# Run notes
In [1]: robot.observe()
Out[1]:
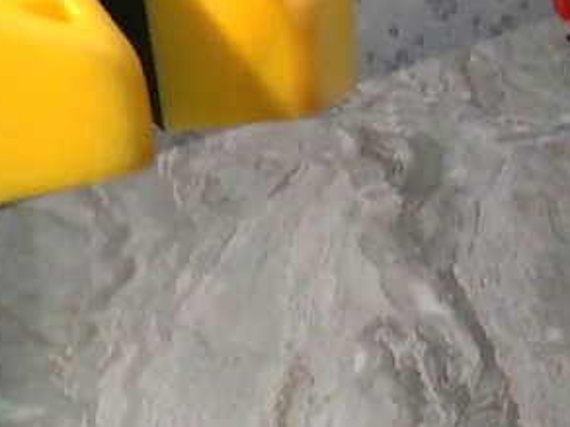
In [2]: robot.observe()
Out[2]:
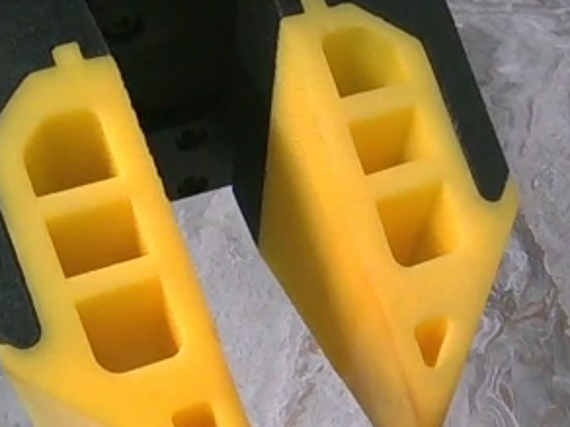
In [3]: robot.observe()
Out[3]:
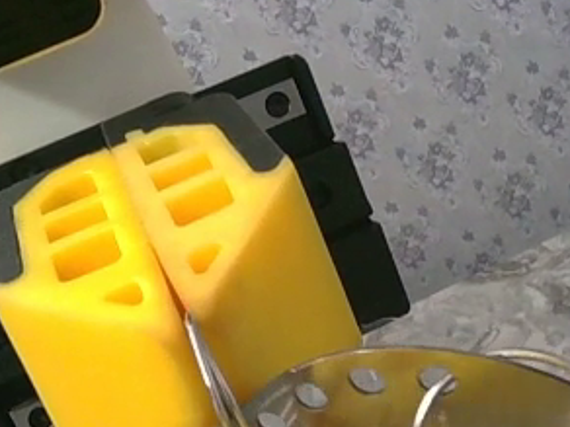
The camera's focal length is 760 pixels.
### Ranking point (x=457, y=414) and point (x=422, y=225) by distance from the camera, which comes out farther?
That's point (x=422, y=225).

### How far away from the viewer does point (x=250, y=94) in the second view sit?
Roughly 13.2 cm from the viewpoint.

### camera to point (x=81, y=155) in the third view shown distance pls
Maybe 16.4 cm.

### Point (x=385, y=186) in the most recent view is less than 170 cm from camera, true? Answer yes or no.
Yes.

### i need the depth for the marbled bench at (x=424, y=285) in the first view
Its depth is about 50.5 cm.

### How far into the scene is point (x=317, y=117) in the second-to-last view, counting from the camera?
10.6 cm, roughly.

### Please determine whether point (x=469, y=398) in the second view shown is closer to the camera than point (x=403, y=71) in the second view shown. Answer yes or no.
No.

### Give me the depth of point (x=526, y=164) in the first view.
58.2 cm.

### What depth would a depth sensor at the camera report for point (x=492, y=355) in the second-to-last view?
Somewhere near 38.8 cm.

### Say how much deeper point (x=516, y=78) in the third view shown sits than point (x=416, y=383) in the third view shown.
The gap is 63.1 cm.

